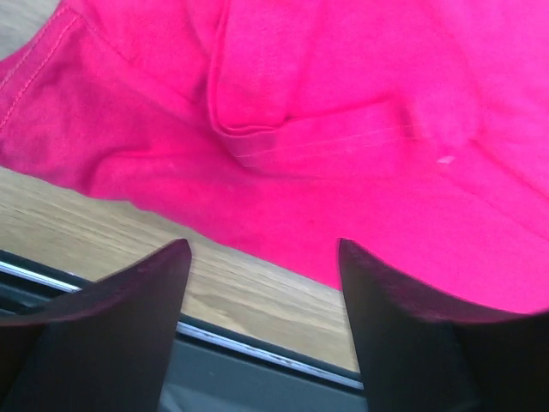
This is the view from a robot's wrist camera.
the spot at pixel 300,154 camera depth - 184 mm
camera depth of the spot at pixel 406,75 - 194 mm
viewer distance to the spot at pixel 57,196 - 193 mm
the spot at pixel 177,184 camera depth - 193 mm
